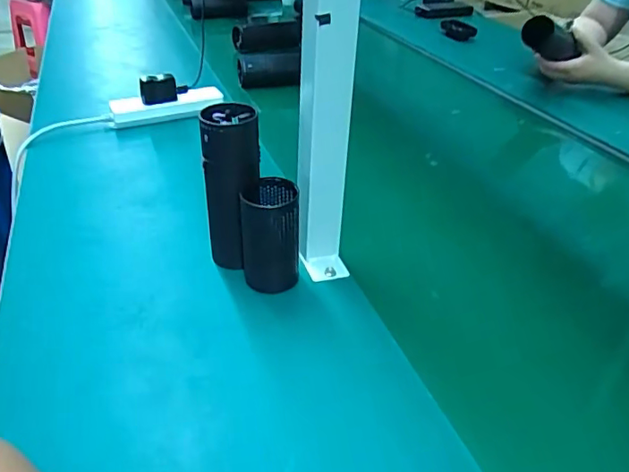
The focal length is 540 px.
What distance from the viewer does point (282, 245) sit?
51.3 centimetres

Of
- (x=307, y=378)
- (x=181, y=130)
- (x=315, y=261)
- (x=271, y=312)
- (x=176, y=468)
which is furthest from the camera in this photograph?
(x=181, y=130)

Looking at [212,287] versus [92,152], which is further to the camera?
[92,152]

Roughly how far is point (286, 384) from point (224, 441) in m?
0.067

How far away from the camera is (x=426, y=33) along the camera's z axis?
4.641 ft

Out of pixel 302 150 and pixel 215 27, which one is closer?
pixel 302 150

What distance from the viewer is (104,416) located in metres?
0.404

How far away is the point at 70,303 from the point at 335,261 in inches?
10.60

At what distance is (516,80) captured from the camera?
1.121m

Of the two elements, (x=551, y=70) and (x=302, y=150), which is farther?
(x=551, y=70)

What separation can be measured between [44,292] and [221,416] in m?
0.240

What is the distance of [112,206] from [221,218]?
0.211 meters

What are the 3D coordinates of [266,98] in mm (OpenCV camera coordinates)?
(-95, -265, 1044)

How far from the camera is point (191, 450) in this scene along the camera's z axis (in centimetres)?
38.8

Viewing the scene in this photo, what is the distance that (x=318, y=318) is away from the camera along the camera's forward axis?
1.638ft

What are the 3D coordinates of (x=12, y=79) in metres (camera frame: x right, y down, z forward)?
(-1.248, -0.647, 2.149)

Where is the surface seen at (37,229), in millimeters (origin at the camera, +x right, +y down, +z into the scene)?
(-324, -7, 610)

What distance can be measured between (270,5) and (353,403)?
159.5cm

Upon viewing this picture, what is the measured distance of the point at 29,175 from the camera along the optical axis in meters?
0.715

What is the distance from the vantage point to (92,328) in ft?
1.593

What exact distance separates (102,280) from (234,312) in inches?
5.82

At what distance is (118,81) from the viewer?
1056 mm

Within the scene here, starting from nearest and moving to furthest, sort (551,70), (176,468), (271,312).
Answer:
(176,468), (271,312), (551,70)
